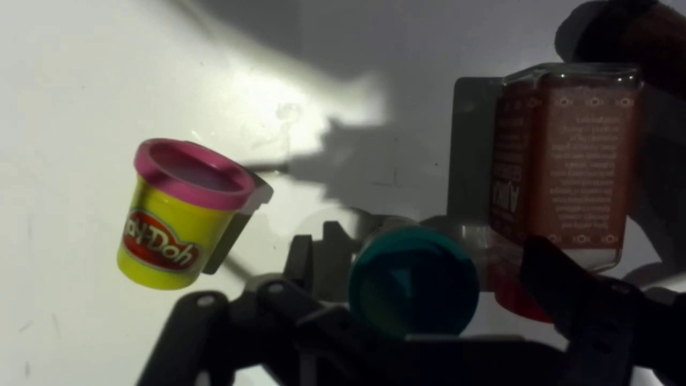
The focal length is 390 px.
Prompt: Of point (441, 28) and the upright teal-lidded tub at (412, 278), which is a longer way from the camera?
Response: point (441, 28)

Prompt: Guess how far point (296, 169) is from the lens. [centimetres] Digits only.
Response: 19.9

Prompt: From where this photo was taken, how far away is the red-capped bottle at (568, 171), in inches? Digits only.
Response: 6.1

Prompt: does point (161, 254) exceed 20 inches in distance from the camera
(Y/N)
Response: N

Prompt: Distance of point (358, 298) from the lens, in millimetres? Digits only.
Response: 157

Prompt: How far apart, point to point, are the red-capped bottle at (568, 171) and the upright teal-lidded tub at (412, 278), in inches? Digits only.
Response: 2.9

